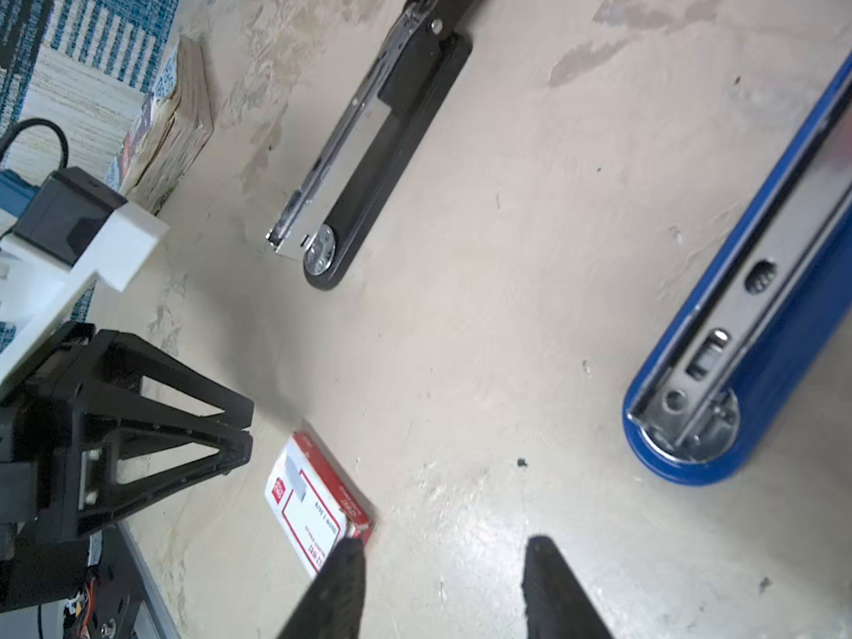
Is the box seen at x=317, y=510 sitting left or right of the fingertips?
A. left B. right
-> A
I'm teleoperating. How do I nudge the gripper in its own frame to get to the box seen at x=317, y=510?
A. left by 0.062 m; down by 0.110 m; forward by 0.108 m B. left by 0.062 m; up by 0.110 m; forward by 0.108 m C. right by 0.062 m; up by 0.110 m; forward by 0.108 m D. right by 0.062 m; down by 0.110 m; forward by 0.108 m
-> A
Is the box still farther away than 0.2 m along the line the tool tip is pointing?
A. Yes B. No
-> B
